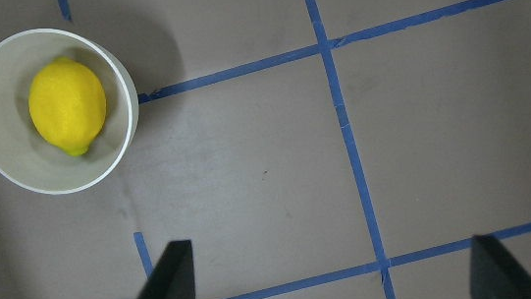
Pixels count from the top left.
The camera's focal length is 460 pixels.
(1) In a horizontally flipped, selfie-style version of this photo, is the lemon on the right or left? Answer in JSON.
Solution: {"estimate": "right"}
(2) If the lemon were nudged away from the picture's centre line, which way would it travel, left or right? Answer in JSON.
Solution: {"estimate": "left"}
